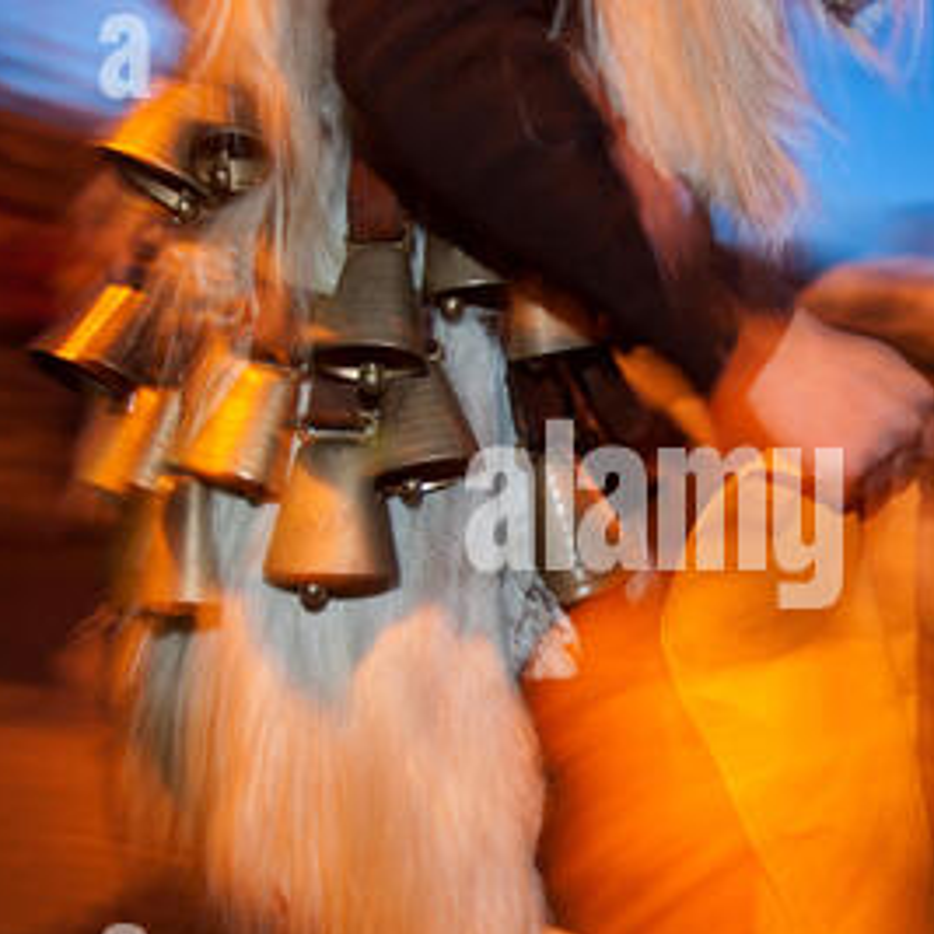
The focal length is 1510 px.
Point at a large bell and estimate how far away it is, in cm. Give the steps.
Pixel: (334, 526)
Opposite edges: (323, 606), (334, 435)
Apparent span = sqrt((334 - 323)^2 + (606 - 435)^2) = 171 px
True span ≈ 10.0 cm
Depth = focal length * true span / apparent span = 1510 * 10.0 / 171 = 88.3 cm
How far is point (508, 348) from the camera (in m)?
0.913
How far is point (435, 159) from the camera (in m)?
0.801
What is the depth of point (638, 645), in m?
0.998
